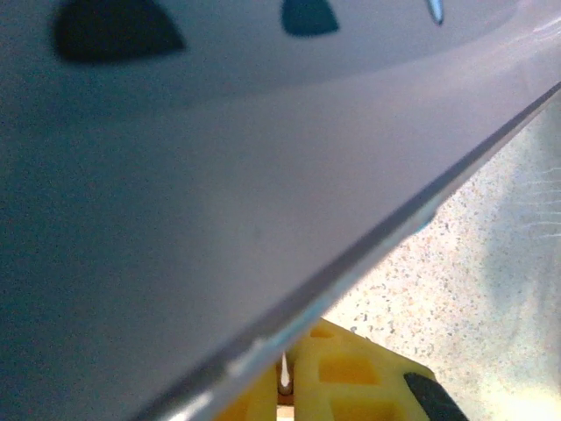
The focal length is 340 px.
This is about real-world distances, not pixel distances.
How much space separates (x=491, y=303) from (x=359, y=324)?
0.164 m

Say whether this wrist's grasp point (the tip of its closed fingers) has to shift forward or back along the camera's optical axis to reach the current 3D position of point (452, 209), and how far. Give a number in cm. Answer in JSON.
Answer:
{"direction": "forward", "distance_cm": 13.7}

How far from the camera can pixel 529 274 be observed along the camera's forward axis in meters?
0.329

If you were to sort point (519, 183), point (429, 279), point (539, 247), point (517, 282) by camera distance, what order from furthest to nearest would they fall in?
point (539, 247) > point (519, 183) > point (517, 282) > point (429, 279)

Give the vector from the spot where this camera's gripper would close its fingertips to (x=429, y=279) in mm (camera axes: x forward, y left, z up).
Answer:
(110, -88, -7)

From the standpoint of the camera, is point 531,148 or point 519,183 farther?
point 531,148

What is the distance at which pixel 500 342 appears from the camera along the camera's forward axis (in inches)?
10.52

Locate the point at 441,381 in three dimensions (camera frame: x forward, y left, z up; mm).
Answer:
(202, -96, -102)

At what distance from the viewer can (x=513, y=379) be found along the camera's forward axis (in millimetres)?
277

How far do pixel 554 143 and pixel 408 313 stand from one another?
40.9 cm

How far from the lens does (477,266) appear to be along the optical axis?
0.819 ft

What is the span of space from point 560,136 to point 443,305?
0.414 metres

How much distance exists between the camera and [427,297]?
0.652 ft

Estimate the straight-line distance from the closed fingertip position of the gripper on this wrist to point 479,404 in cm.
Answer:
21.8

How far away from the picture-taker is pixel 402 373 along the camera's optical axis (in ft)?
0.203

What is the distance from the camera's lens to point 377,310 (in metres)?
0.167

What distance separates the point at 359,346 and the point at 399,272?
0.119 m

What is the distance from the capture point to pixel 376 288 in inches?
6.62

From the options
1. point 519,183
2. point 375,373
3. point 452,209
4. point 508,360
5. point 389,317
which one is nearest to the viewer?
point 375,373

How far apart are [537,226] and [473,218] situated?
17.0 cm

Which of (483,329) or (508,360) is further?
(508,360)

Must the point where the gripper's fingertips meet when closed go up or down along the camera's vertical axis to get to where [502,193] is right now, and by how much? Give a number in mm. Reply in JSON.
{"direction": "up", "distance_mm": 49}

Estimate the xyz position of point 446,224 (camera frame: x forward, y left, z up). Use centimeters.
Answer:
(22.3, -10.9, -0.9)

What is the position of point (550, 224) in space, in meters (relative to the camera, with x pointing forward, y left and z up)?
(0.393, -0.314, -0.016)

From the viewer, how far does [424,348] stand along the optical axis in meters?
0.193

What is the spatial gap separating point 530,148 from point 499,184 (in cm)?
12.0

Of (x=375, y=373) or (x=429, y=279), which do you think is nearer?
(x=375, y=373)
